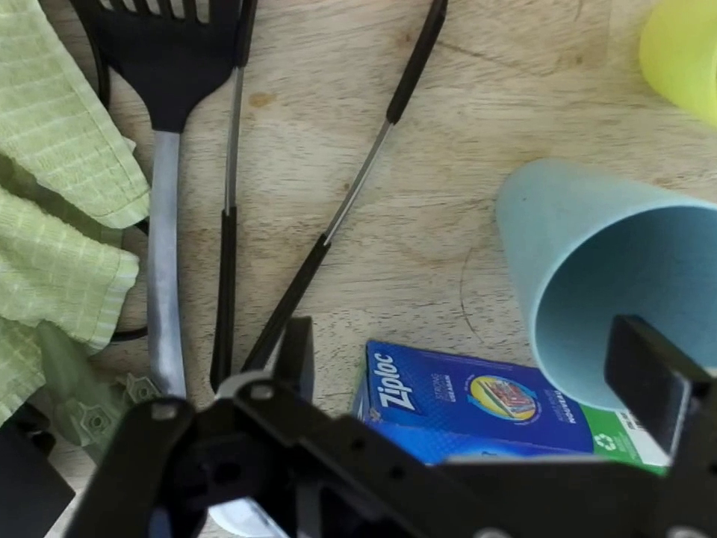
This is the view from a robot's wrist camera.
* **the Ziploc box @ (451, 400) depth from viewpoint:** 12.4 inches
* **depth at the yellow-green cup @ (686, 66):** 9.0 inches
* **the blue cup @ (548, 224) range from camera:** 8.5 inches
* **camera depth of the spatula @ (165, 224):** 11.5 inches
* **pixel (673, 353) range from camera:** 5.2 inches
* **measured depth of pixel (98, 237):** 12.2 inches
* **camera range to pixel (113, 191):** 11.1 inches
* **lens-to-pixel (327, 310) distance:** 13.6 inches
